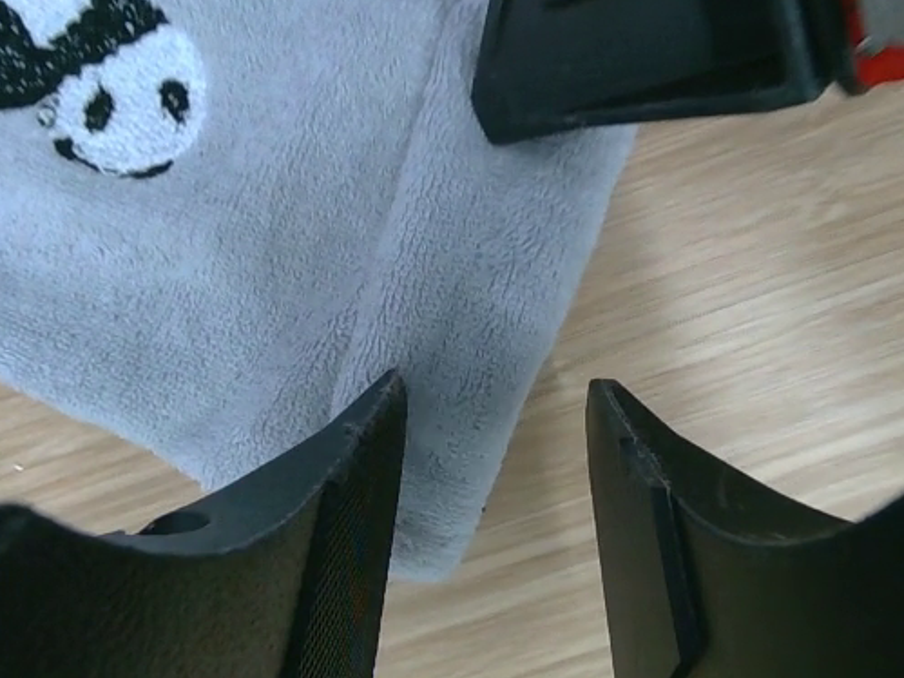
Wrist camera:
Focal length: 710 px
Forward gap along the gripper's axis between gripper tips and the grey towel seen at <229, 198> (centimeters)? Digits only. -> 4.1
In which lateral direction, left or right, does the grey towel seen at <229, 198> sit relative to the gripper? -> left
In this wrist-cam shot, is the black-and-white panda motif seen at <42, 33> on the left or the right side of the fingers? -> left
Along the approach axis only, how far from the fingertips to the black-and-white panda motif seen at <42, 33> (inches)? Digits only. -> 2.6
